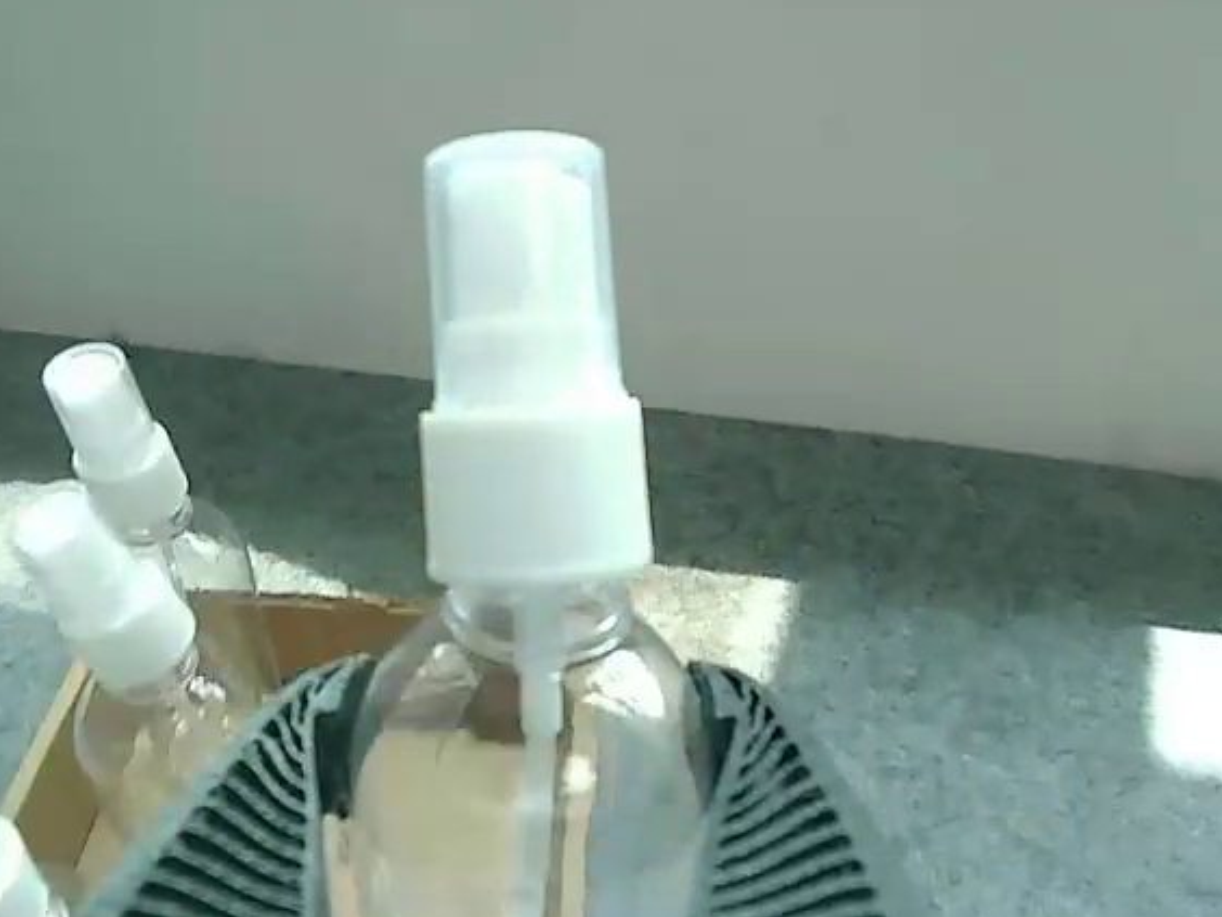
- Suppose the white spray top fitted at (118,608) gets flicked horizontally so it crosses the whole picture before leaving. Does it go right or left?
A. right
B. left
- A
- Which half of the picture (left or right) would you mask so that the white spray top fitted disappears?
A. right
B. left
- B
